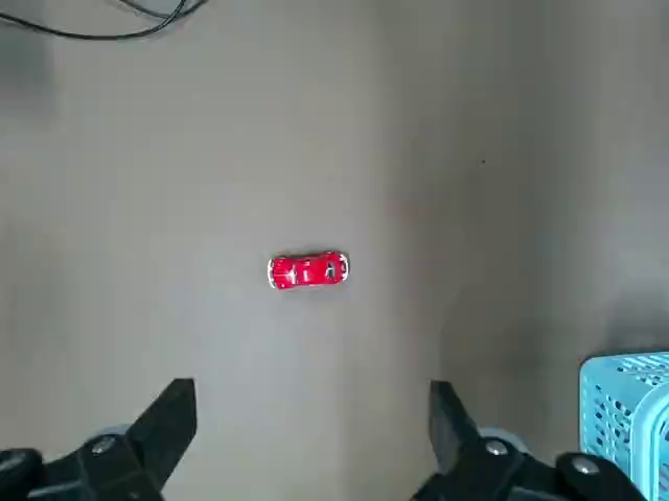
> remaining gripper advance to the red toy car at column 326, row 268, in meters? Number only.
0.424
